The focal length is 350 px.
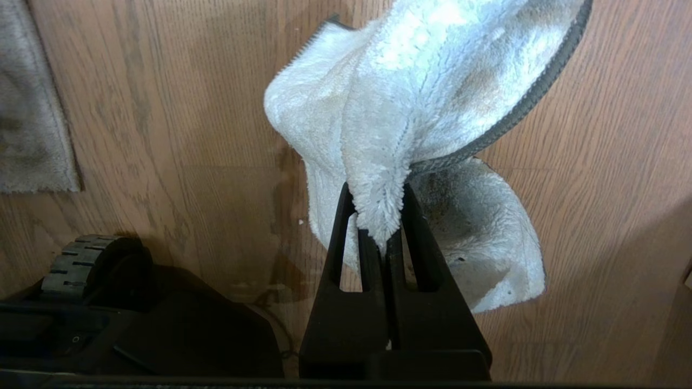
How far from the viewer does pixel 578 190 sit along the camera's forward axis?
0.47m

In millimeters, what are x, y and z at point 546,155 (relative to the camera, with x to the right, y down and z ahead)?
(263, -48, 457)

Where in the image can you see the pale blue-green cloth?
(411,81)

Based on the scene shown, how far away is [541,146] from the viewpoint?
0.45 m

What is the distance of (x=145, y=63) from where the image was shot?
41.6 cm

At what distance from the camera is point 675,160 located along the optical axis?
45.0cm

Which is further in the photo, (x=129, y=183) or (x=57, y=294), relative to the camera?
(x=129, y=183)

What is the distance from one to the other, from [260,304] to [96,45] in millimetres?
409

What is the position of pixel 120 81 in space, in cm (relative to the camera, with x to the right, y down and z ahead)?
(-27.7, -13.5, 42.4)

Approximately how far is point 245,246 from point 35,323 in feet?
0.78

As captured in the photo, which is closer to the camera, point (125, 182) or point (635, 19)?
point (635, 19)

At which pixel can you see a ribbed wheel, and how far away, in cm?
[71,265], 40.7 cm

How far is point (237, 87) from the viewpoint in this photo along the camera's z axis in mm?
425

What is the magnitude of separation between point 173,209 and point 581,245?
0.59 m

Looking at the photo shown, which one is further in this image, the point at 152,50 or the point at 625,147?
the point at 625,147

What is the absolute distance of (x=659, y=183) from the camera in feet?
1.51

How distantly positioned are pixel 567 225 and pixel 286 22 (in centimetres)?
46.2

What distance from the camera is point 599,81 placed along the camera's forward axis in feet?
1.38

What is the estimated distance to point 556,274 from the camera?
521 millimetres
